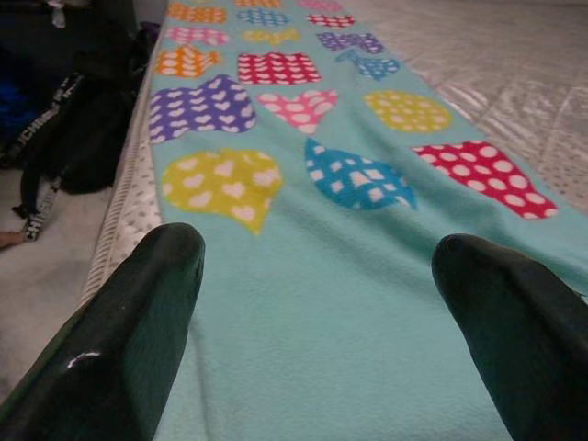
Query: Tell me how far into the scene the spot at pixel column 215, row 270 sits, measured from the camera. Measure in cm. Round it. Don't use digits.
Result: Twenty-eight centimetres
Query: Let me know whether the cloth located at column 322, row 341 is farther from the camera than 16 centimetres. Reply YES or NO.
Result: YES
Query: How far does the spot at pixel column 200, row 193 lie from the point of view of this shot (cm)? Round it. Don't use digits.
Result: Thirty-four centimetres
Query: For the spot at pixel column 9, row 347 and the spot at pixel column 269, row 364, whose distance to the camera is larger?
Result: The spot at pixel column 9, row 347
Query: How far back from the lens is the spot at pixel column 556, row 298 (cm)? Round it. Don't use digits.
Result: Seven centimetres
